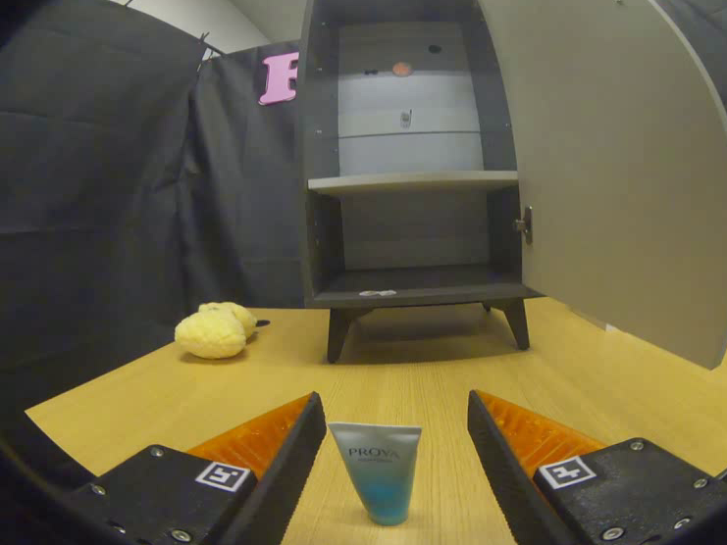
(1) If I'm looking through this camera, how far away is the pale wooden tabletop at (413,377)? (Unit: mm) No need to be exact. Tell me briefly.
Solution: 425 millimeters.
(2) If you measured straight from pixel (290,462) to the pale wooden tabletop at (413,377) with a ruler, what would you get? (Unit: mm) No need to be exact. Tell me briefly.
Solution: About 356 millimeters, straight-line.
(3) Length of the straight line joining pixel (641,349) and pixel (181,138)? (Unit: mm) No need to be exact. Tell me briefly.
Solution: Somewhere around 1501 millimeters.
